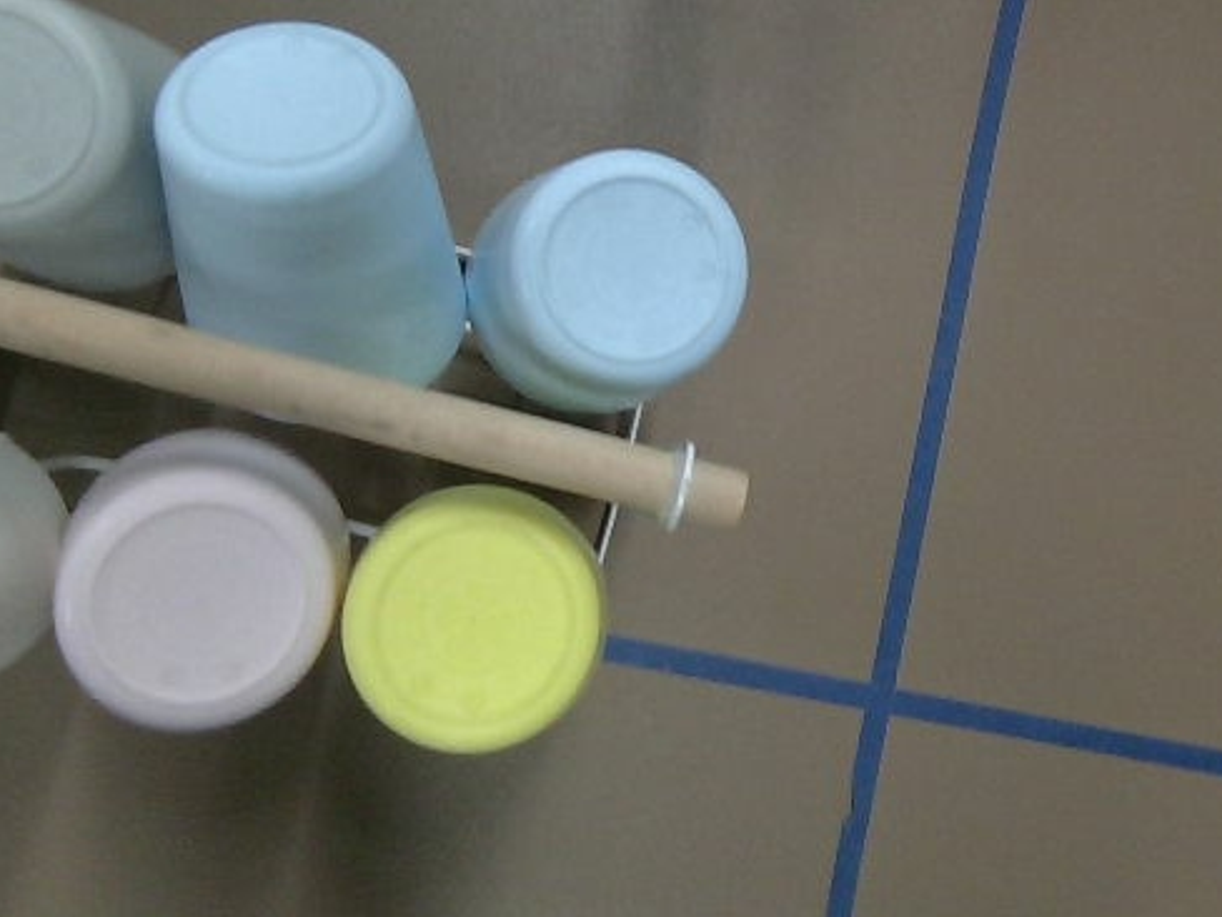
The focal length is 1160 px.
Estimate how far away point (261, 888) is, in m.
0.40
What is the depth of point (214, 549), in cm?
27.1
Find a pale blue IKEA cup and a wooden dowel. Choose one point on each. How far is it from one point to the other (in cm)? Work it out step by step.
Pale blue IKEA cup: at (609, 264), depth ≈ 28.3 cm
Wooden dowel: at (58, 326), depth ≈ 25.8 cm
Difference in the image plane ≈ 12.2 cm
Depth difference = 28.3 - 25.8 = 2.5 cm
Total distance = √(difference in the image plane² + depth difference²) = √(12.2² + 2.5²) = 12.5 cm
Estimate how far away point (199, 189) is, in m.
0.26
